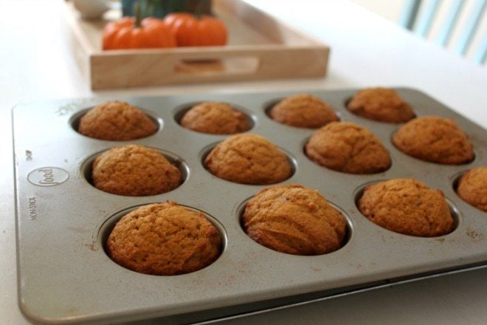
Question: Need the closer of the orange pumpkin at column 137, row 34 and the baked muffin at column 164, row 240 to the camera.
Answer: Going with the baked muffin.

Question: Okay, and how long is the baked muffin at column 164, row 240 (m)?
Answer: That's around 0.074 m.

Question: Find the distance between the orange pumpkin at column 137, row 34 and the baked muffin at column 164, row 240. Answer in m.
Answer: The distance is about 0.364 m.

